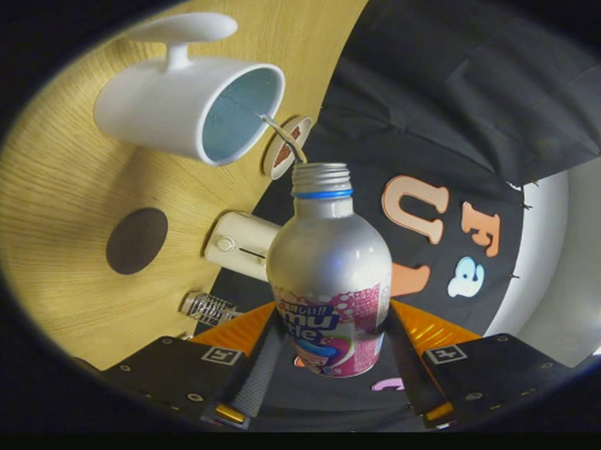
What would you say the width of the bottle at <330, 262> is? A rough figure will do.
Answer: Roughly 61 millimetres.
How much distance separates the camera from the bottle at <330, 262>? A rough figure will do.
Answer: Roughly 100 millimetres.
